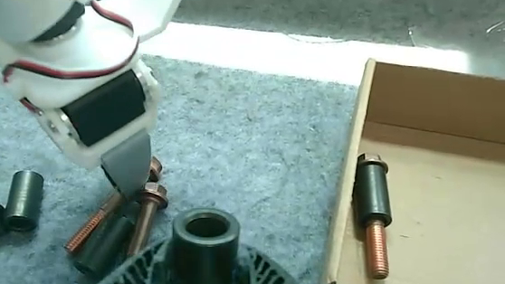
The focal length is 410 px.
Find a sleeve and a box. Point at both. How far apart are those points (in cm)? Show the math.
Sleeve: pixel (204, 282), depth: about 11.3 cm
Box: pixel (343, 228), depth: about 17.5 cm
Difference in the image plane: about 5.7 cm
Depth difference = 17.5 - 11.3 = 6.2 cm
Straight-line distance = sqrt(difference in the image plane^2 + depth difference^2) = sqrt(5.7^2 + 6.2^2) = 8.4 cm
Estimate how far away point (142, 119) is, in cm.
18.7
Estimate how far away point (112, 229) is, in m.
0.225
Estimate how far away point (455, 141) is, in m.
0.267
